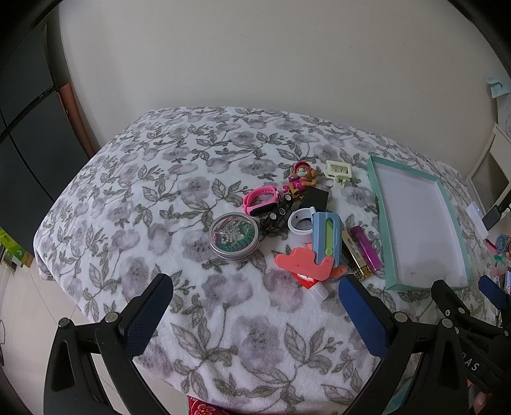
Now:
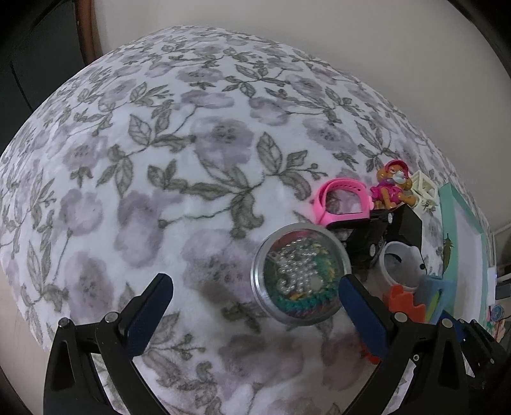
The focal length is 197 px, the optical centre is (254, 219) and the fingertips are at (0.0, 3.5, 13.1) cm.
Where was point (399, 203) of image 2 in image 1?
[306, 187]
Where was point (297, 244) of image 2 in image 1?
[229, 223]
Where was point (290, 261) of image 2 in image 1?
[226, 231]
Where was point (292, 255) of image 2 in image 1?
[227, 228]
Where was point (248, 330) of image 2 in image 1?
[216, 272]
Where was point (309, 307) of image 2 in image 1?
[236, 247]
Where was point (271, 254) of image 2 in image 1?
[218, 230]
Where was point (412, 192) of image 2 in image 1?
[327, 177]
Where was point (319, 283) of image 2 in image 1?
[241, 236]
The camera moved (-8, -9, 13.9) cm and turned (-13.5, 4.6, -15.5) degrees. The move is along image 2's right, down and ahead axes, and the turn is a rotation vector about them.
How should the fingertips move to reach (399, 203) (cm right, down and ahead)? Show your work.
Match in image 1: (306, 187)
Lens distortion: too large to triangulate
Depth ≈ 17.5 cm
Right of the camera ≈ 16.2 cm
Down from the camera ≈ -1.7 cm
From the fingertips = (right, down, depth) - fingertips = (16.2, -1.7, 17.5) - (0.0, 3.5, 13.1) = (16.2, -5.2, 4.4) cm
Between the fingers? no
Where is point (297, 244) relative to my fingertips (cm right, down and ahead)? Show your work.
Match in image 1: (229, 223)
Lens distortion: small
Without the rotation = (229, 223) rotated by (13.5, -4.6, 15.5) degrees = (218, 167)
Shift in x = 218 - 297 = -79 px
Pixels from centre = 218 - 254 = -36 px
Depth = (focal length * move right - pixels from centre * move ahead) / shift = (197 * (-8) - (-36) * 13.9) / (-79) = (-1576 - (-500.4)) / (-79) = -1075.6 / (-79) = 13.6 cm
Right of the camera = (x - centre x) * depth / focal length = (297 - 254) * 13.6 / 197 = 3.0 cm
Down from the camera = (y - centre y) * depth / focal length = (244 - 219) * 13.6 / 197 = 1.7 cm
From the fingertips = (right, down, depth) - fingertips = (3.0, 1.7, 13.6) - (0.0, 3.5, 13.1) = (3.0, -1.8, 0.5) cm
Between the fingers? maybe
